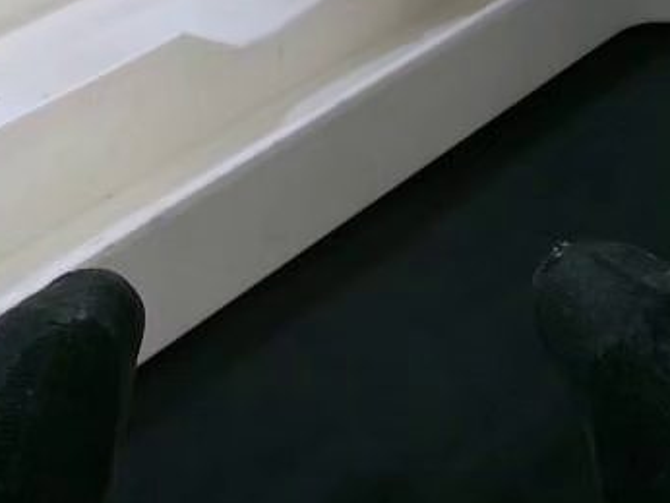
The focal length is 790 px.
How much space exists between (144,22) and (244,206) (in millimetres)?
112

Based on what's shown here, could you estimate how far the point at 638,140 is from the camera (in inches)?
7.75

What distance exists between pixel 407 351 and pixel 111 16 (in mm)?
152

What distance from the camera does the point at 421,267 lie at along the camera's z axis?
0.18 m

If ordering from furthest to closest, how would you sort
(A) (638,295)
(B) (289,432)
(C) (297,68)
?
(C) (297,68) > (B) (289,432) > (A) (638,295)

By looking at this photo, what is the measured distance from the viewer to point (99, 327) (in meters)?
0.08

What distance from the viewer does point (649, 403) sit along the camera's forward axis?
7.6cm

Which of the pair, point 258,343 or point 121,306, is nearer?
point 121,306

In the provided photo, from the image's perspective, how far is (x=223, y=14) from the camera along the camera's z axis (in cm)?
24.0

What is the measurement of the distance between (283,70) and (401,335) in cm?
7.4

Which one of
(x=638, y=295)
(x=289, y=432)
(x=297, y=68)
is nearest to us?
(x=638, y=295)

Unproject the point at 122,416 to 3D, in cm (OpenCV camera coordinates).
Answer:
(-2.5, 1.9, 9.1)

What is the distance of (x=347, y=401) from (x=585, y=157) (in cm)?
8.7

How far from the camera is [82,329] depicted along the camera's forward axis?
80 mm

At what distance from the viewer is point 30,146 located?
0.528 ft

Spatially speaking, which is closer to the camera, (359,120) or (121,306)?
(121,306)

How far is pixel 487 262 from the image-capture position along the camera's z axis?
0.579ft

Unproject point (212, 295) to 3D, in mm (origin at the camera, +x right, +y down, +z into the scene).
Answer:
(-26, 9, 166)

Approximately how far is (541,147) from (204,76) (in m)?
0.08

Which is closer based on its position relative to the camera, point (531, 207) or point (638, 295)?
point (638, 295)

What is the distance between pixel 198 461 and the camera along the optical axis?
15.1 centimetres

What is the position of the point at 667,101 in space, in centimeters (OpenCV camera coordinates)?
(8.5, -3.9, 20.6)
